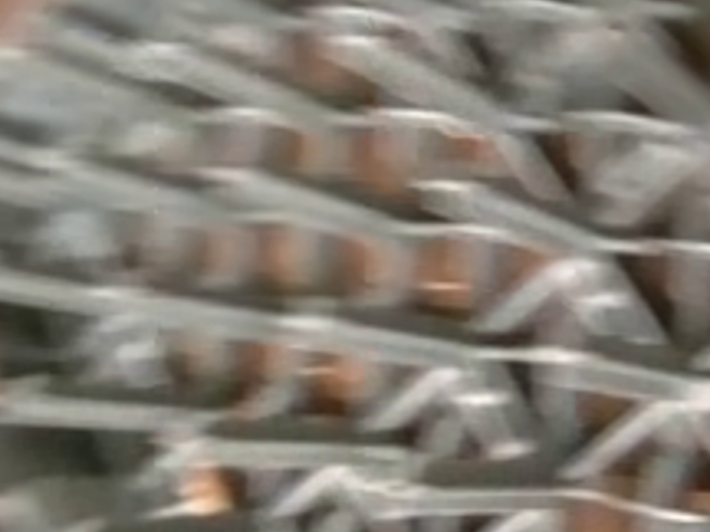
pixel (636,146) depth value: 12 in
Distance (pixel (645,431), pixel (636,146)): 3 in
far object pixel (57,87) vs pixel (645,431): pixel (57,87)
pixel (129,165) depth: 18 in
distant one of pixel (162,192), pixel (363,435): pixel (162,192)
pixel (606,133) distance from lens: 13 in
